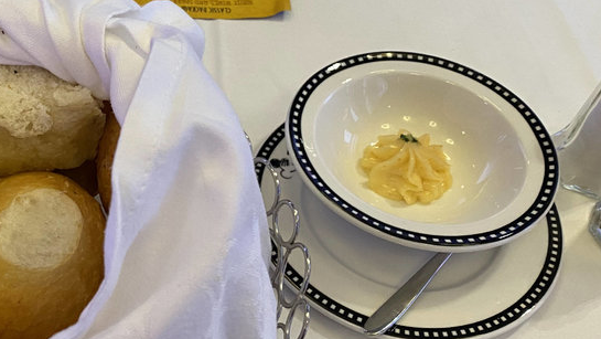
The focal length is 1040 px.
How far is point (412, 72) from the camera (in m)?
0.516
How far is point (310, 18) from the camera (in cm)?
59.3
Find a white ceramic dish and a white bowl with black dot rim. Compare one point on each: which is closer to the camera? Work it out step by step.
White ceramic dish: at (388, 265), depth ≈ 46.2 cm
White bowl with black dot rim: at (453, 122), depth ≈ 51.6 cm
Depths: 46.2 < 51.6
Answer: white ceramic dish
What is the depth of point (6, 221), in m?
0.371
